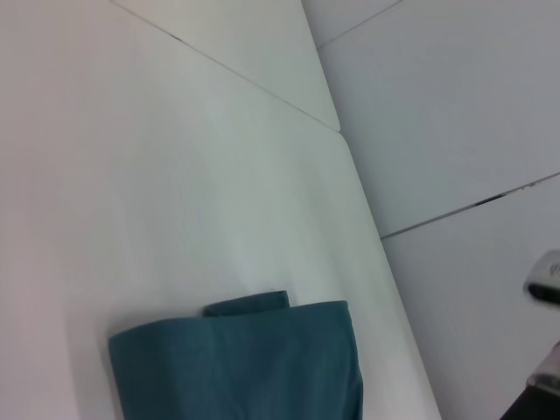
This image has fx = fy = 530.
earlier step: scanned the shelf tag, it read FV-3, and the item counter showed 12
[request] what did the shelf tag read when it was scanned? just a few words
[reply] it read FV-3
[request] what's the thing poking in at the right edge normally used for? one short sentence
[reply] it's a gripper, used for grabbing and holding things.
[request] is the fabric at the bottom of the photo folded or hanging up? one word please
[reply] folded
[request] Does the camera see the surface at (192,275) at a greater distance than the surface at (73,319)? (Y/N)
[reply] Y
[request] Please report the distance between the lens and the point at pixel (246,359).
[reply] about 37.6 centimetres
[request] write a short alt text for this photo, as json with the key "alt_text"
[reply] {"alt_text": "a dark teal piece of cloth against a plain white surface, with part of a gripper at the right edge"}
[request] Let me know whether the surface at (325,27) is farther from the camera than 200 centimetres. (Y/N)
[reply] N
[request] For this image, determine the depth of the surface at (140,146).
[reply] about 43.4 centimetres
